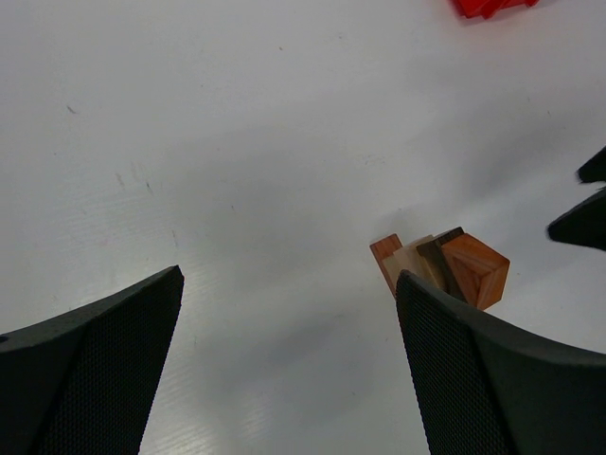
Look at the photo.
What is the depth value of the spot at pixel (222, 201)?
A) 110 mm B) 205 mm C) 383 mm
C
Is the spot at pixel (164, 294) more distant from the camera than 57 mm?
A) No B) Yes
B
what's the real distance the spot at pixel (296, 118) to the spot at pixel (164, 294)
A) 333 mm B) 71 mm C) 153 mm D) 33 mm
A
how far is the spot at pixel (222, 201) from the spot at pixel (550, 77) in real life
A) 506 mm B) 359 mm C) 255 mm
A
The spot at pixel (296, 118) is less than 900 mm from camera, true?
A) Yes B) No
A
